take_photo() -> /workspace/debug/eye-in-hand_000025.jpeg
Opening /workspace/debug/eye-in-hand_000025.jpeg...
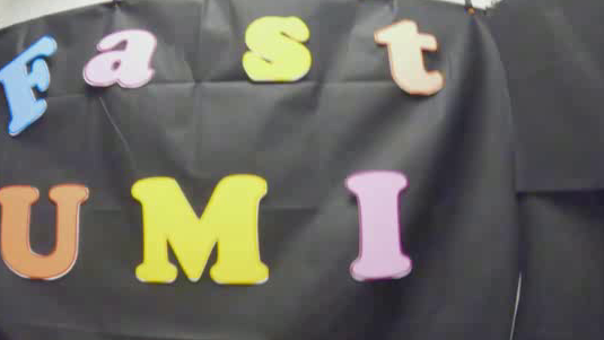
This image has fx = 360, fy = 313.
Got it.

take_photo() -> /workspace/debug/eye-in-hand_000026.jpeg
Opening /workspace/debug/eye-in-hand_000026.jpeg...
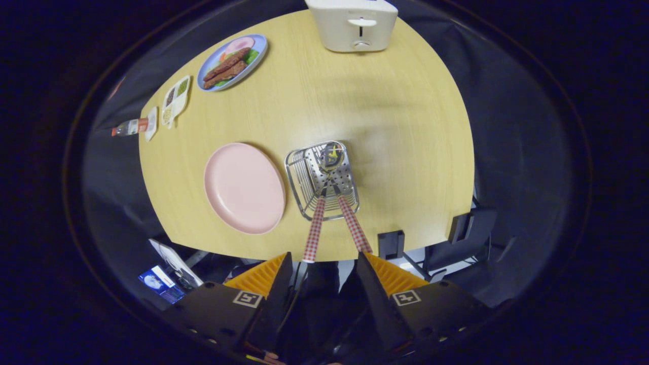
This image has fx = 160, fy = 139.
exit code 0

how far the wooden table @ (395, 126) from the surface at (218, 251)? ~23.6 inches
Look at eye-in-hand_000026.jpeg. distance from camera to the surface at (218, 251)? ~15.1 inches
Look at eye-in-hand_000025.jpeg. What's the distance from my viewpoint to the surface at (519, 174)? ~31.5 inches
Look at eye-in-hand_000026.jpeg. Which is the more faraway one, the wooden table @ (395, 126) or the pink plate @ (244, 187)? the pink plate
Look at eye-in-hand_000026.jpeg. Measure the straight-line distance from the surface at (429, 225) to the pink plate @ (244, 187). ~15.6 inches
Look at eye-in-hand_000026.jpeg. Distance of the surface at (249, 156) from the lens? ~11.1 inches
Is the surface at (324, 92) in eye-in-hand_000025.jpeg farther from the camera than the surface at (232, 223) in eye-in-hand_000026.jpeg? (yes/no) yes
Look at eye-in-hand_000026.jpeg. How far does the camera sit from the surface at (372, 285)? ~3.3 inches
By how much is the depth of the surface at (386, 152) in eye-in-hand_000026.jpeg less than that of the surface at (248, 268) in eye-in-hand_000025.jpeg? 19.4 inches
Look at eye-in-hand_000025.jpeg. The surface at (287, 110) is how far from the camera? ~32.2 inches
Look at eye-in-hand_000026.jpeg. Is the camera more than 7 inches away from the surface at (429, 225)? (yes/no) yes
